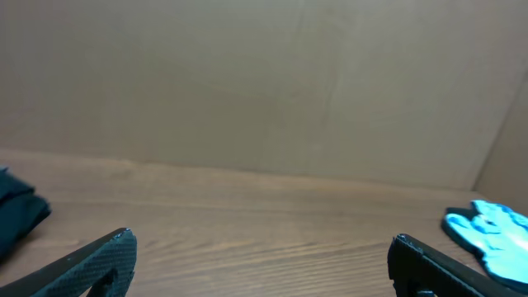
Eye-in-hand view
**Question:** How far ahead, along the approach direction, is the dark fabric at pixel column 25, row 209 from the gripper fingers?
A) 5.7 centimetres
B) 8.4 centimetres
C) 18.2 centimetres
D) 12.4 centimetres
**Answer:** C) 18.2 centimetres

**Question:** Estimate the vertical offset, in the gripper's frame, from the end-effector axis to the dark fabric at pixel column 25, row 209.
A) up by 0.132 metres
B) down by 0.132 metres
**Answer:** B) down by 0.132 metres

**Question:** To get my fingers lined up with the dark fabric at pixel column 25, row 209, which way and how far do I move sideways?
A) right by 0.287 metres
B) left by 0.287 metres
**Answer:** B) left by 0.287 metres

